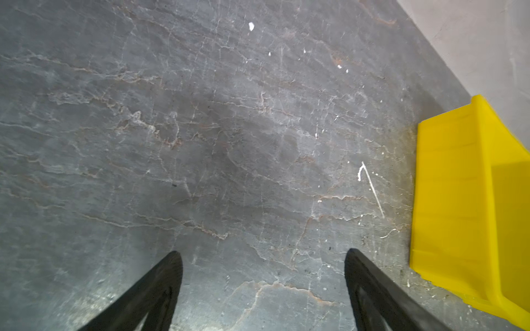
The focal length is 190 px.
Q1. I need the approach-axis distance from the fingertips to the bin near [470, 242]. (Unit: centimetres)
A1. 7.2

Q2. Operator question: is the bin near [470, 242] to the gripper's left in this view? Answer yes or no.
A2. no

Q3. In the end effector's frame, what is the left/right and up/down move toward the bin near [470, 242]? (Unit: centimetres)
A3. 21.5 right / 7.0 down

